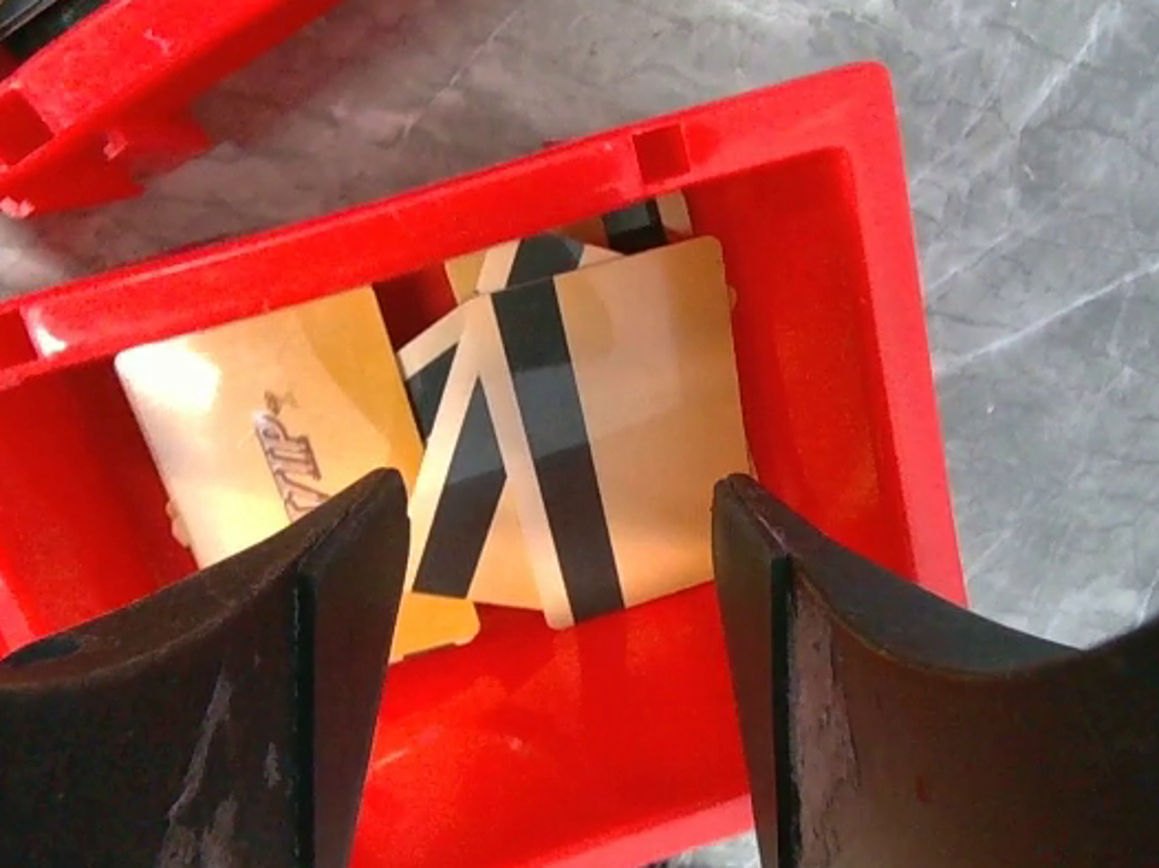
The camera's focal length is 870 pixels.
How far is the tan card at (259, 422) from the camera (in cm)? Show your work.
Real size ≈ 5.3 cm
Endpoints: (156, 462), (397, 370)
Apparent size = √((397 - 156)² + (462 - 370)²) = 258 px
Distance from the camera = focal length · real size / apparent size = 870 · 5.3 / 258 = 17.9 cm
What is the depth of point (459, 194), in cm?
11.2
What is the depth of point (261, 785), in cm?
8.4
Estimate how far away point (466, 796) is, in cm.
16.5
